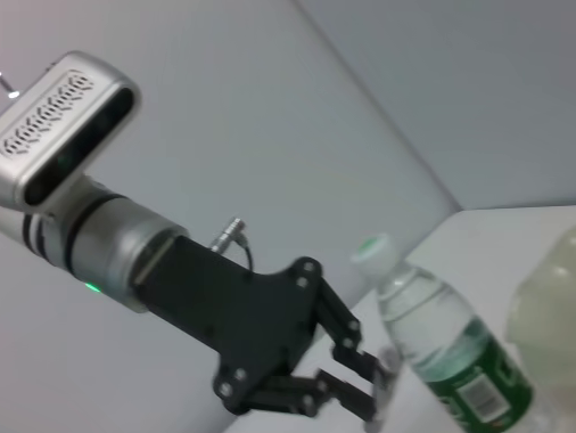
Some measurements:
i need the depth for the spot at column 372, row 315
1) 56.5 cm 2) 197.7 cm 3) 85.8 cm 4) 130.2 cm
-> 3
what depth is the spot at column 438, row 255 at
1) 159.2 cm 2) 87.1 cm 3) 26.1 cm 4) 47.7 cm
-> 2
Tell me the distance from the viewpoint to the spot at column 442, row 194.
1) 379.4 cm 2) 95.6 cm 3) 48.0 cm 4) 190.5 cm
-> 2
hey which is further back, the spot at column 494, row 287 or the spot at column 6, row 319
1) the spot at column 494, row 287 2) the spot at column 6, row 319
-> 2
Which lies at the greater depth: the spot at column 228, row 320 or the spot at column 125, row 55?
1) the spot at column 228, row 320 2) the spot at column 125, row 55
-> 2
